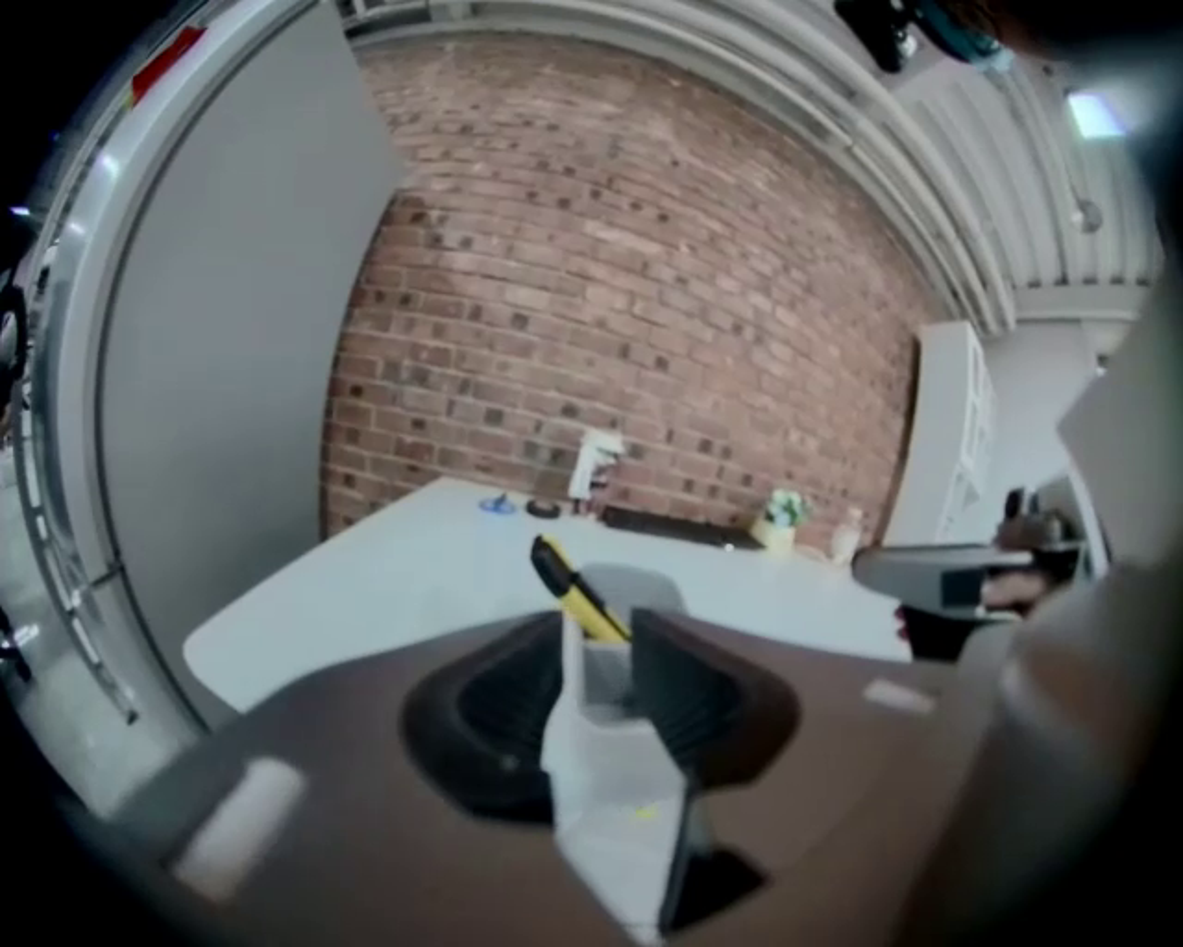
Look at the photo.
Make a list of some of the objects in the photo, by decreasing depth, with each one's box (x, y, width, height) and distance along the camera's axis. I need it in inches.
- green potted plant: [750, 488, 60, 65], 25.0 in
- black keyboard: [601, 507, 161, 42], 23.9 in
- clear plastic bottle: [830, 507, 33, 59], 23.7 in

